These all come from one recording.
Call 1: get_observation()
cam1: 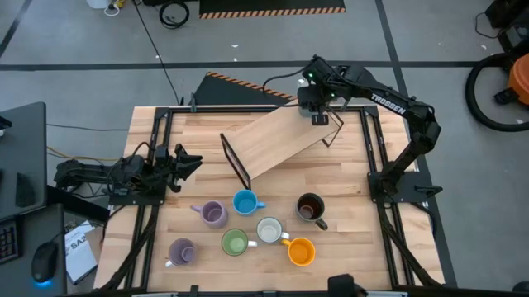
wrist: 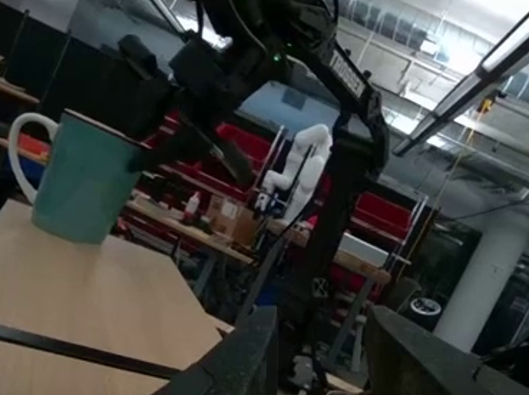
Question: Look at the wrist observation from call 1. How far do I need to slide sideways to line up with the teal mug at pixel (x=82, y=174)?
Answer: left: 213 mm

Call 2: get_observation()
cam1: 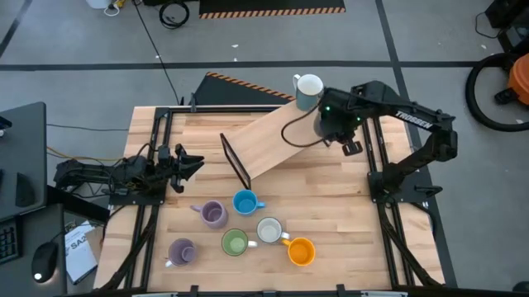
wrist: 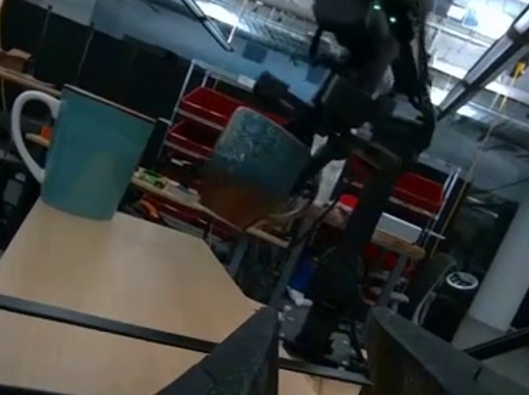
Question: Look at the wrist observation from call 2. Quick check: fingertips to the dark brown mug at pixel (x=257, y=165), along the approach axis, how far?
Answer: 388 mm

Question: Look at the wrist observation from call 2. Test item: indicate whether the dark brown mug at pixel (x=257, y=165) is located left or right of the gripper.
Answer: left

